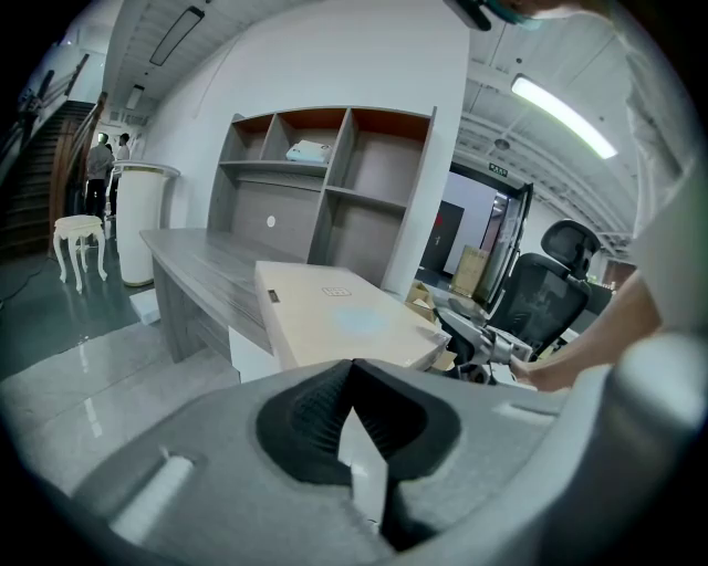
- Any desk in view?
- yes
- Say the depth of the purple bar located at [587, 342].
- I don't see any purple bar in this image.
